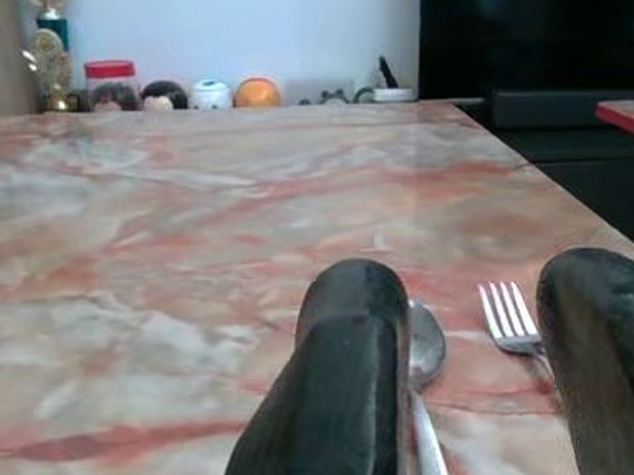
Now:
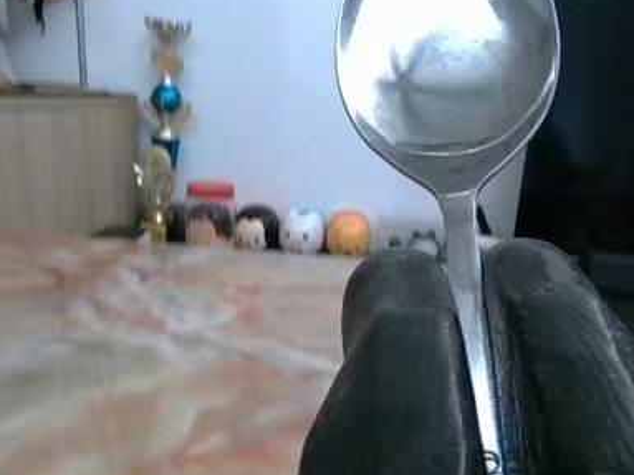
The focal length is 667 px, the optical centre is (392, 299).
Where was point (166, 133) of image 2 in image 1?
[50, 12]
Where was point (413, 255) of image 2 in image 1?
on the gripper
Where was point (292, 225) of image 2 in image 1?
[199, 98]
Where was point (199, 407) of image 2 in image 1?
[123, 218]
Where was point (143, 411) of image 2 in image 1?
[72, 225]
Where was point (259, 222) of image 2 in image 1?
[165, 98]
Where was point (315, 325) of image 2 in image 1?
[222, 156]
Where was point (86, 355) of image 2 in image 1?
[12, 195]
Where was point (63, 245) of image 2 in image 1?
out of view
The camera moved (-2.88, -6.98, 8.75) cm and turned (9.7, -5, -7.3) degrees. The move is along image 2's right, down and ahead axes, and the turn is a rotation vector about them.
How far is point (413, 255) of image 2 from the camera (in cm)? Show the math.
In image 1: it moves with the camera, so can't triangulate
Depth ≈ 9.1 cm
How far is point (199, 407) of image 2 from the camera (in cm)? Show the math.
In image 1: (123, 218)
Lens distortion: small
Without the rotation = (123, 218) rotated by (-9.7, 5, 7.3) degrees = (196, 303)
Disparity in y = 303 - 407 = -104 px
Pixels from centre = 303 - 299 = 4 px
Depth = (focal length × move down - pixels from centre × move ahead) / disparity = (667 × (-6.98) - 4 × 8.75) / (-104) = (-4655.66 - 35) / (-104) = -4690.66 / (-104) = 45.1 cm
